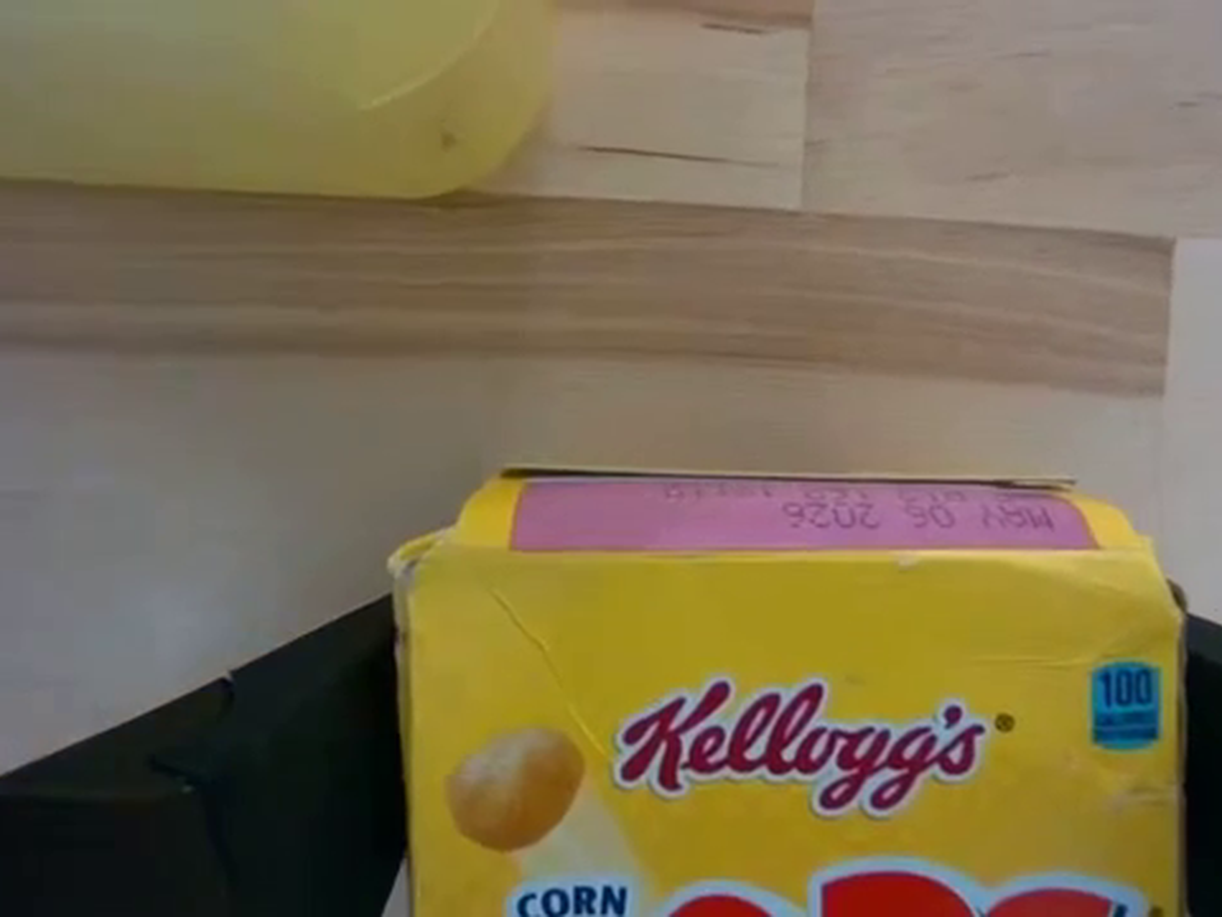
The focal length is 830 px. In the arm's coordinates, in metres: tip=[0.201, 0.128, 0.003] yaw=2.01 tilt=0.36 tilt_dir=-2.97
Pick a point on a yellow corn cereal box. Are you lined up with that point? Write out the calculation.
Yellow corn cereal box: at (787, 701)
Where the gripper would land: (768, 610)
Error right in the image ≈ -0.005 m, after correcting for the viewing angle (in raw pixels, the point is right of the landing spot)
Error up in the image ≈ -0.002 m
Image right, in the arm's axes = (cos(yaw), sin(yaw)) = (cos(2.01), sin(2.01)) = (-0.425, 0.905)
Image up, in the arm's axes = (-sin(yaw), cos(yaw)) = (-0.905, -0.425)
Move = error right × image right + error up × image up = -0.005 × (-0.425, 0.905) + (-0.002) × (-0.905, -0.425) = (0.004, -0.004) m
Goal = tip + move = (0.201, 0.128) + (0.004, -0.004) = (0.205, 0.124) m
Distance to move = √(0.004² + (-0.004)²) = 0.006 m
Lined up (within 0.02 m)? 0.006 < 0.02, so yes
